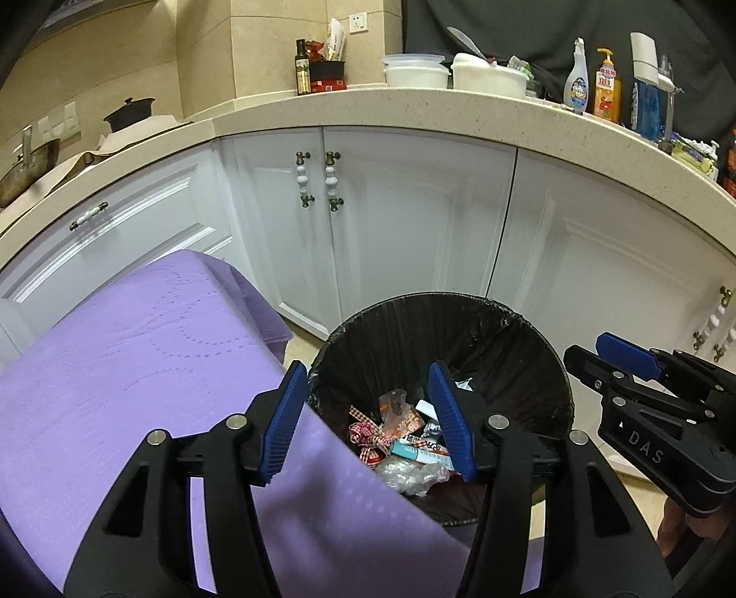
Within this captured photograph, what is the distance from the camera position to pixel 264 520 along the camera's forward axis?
0.109 m

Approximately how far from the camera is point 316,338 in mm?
978

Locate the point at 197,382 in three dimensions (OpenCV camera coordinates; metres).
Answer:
(-0.129, 0.063, 0.177)

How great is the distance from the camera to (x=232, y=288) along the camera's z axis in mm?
407

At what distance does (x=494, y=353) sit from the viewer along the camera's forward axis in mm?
354

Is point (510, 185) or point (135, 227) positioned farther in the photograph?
point (135, 227)

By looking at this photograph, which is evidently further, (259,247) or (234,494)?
(259,247)

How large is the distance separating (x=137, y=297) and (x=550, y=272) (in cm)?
56.5

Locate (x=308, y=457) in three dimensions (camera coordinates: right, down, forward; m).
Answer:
(-0.035, 0.092, 0.142)

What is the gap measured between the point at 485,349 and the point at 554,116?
316mm

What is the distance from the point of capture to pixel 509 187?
0.343m

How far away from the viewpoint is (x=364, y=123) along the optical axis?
38.0 cm

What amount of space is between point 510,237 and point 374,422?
12.96 inches

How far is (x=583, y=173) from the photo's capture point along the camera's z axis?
26.0cm

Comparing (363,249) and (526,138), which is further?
(363,249)

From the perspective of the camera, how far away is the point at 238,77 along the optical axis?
625 millimetres

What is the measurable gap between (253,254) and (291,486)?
0.858 m

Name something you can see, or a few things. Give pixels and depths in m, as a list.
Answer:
- red checked ribbon [366, 435]: 0.330 m
- trash bin [543, 368]: 0.281 m
